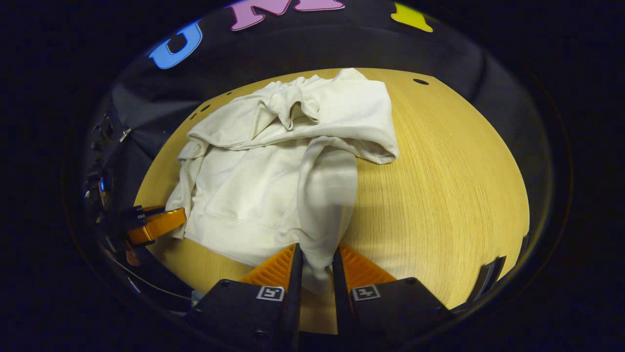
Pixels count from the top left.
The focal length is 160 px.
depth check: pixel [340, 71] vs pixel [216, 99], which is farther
pixel [216, 99]
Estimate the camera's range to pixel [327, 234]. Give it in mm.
141
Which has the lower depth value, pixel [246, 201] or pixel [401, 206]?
pixel [401, 206]
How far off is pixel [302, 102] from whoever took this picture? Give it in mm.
183
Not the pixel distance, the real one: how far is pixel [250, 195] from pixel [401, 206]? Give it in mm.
184
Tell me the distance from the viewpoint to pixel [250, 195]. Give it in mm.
193
